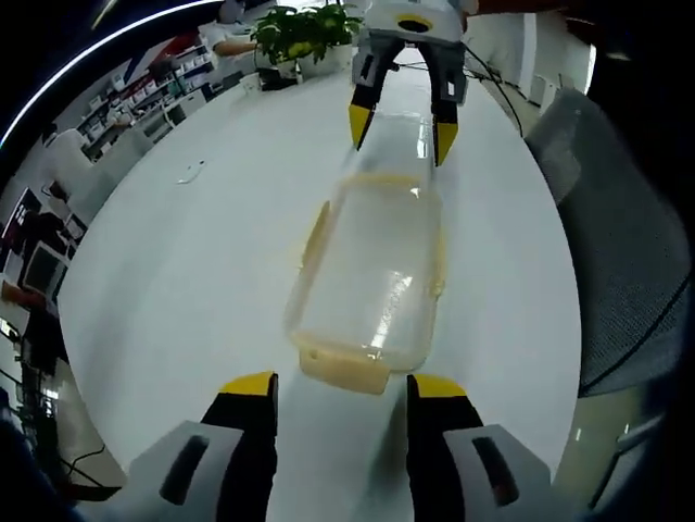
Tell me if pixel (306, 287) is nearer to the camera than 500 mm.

yep

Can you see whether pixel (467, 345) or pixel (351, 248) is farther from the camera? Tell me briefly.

When pixel (467, 345) and pixel (351, 248) are compared by camera distance, the farther is pixel (351, 248).

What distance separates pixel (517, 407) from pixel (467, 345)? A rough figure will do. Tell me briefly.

Pixel (467, 345) lies at a distance from pixel (517, 407) of about 72 mm.

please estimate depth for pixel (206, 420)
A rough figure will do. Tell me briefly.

The distance from the camera to pixel (206, 420) is 60 mm.

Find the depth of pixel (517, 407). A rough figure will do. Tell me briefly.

Measured from the camera, pixel (517, 407) is 113 mm away.

